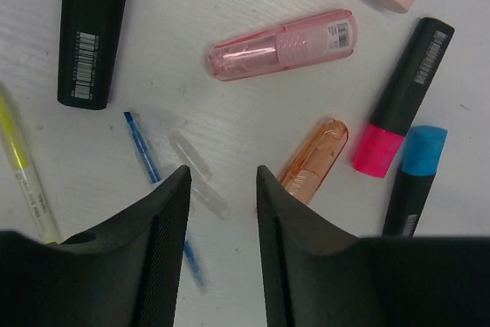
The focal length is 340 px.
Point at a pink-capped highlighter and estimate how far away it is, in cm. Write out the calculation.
Location: (320, 38)
Opposite edges: (209, 67), (356, 30)
Apparent size = √((356 - 209)² + (67 - 30)²) = 152 px
Actual size ≈ 8.5 cm
Depth = focal length × actual size / apparent size = 340 × 8.5 / 152 = 19.0 cm
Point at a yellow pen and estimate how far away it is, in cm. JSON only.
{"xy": [17, 154], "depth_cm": 17.7}
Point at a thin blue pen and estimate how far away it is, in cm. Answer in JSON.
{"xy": [140, 142], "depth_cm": 19.1}
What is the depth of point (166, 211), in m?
0.101
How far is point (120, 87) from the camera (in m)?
0.183
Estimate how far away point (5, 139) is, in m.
0.173
